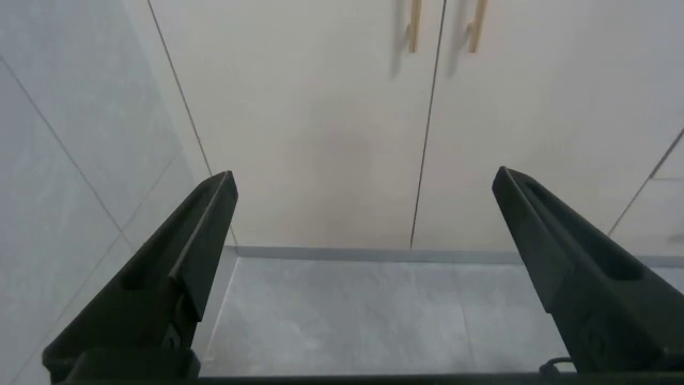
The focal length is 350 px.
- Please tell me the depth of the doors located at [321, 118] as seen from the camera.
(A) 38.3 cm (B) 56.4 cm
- (B) 56.4 cm
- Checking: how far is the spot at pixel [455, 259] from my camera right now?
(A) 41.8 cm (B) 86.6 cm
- (B) 86.6 cm
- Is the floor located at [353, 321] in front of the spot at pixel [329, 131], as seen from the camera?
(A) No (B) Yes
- (A) No
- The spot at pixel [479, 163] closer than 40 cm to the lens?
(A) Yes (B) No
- (B) No
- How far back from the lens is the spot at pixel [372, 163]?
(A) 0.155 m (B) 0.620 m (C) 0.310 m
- (B) 0.620 m
